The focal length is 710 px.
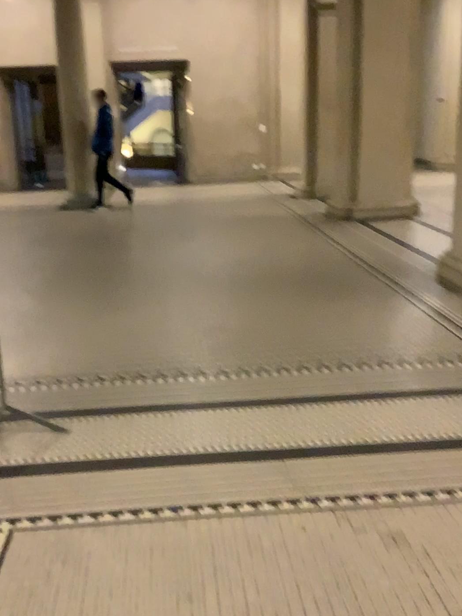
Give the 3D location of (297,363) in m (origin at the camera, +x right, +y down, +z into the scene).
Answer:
(0.42, 0.35, 4.55)

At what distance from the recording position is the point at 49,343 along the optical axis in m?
4.92

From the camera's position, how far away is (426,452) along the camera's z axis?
3.35 m

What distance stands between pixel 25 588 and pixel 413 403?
2297 millimetres

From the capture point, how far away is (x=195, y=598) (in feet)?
7.68

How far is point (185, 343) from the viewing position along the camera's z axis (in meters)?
4.93

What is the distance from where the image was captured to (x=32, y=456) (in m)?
3.33

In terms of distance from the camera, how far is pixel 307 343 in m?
4.90

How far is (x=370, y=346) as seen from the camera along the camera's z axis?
4.81m

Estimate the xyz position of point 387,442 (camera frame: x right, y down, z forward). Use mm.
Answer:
(746, 646, 3434)

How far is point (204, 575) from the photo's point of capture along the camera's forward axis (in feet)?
8.07

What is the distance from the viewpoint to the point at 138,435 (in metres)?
3.57

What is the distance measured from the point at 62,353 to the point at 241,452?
1.85 metres

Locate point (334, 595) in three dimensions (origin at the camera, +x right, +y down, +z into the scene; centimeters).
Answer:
(34, 94, 235)
